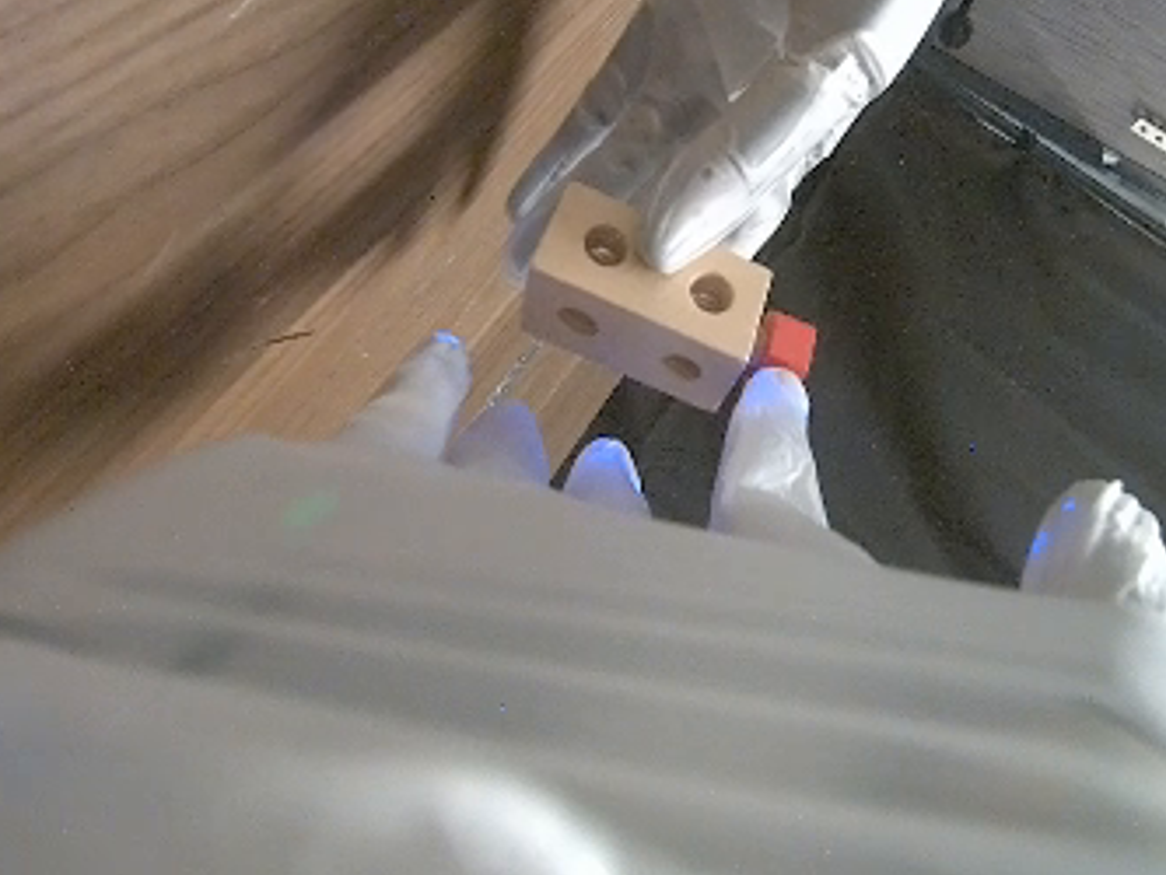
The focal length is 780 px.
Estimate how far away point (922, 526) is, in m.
0.800
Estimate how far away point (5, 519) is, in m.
0.191
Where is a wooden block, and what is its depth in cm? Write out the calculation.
Location: (663, 327)
Opposite edges: (536, 252), (755, 345)
Apparent span = √((755 − 536)² + (345 − 252)²) = 238 px
True span ≈ 6.8 cm
Depth = focal length × true span / apparent span = 780 × 6.8 / 238 = 22.3 cm
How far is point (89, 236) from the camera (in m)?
0.174
